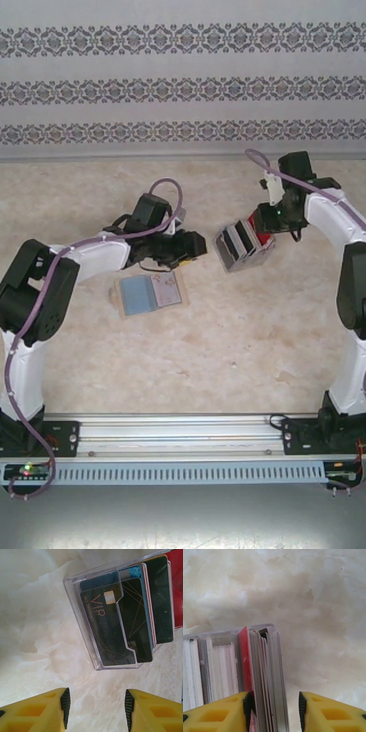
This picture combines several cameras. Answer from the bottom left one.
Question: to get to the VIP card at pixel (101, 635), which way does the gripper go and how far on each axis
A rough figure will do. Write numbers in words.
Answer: right by zero centimetres / up by one centimetre / forward by seven centimetres

